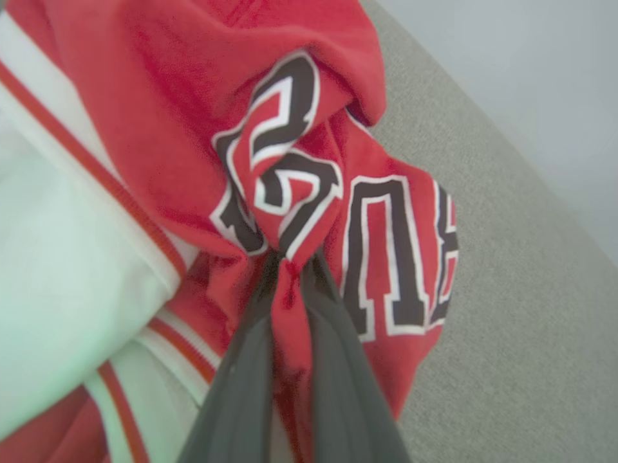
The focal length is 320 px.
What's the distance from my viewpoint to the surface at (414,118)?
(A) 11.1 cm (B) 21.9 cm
B
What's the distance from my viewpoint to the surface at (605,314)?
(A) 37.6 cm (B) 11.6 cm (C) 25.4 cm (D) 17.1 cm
C
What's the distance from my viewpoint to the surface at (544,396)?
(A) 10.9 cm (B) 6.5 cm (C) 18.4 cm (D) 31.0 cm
C
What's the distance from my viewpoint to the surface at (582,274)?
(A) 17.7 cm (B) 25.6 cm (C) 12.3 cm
B
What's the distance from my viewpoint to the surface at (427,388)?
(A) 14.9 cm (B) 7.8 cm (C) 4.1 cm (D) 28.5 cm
A
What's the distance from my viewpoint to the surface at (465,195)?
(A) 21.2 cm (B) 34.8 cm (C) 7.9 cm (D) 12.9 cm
A
